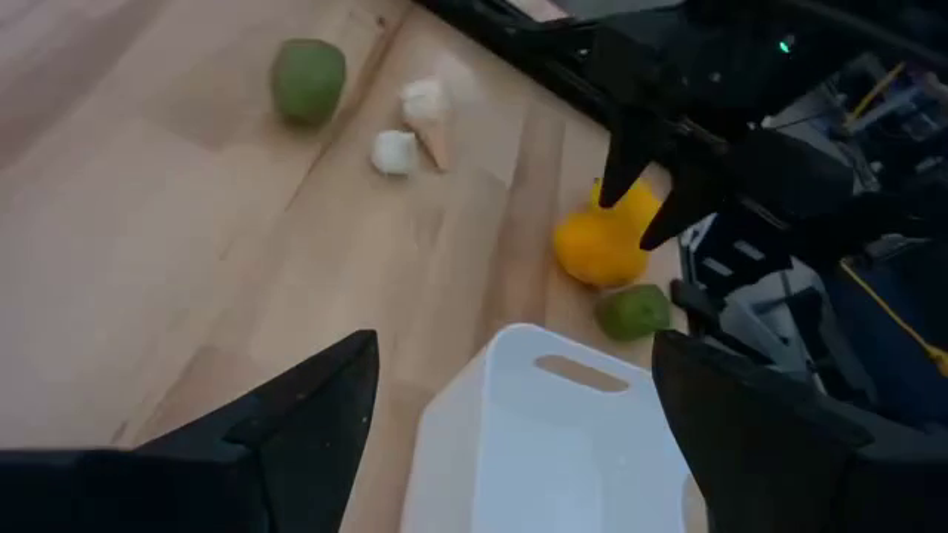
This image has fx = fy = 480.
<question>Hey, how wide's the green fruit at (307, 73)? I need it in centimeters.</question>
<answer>About 4.0 cm, judging by the image.</answer>
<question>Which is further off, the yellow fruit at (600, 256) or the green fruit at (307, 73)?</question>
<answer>I think the yellow fruit.</answer>
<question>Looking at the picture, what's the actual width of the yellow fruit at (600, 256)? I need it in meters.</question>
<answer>I'd say 0.066 m.</answer>
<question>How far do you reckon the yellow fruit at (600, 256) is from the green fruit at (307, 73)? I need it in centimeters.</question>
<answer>I get 22.7 cm.</answer>
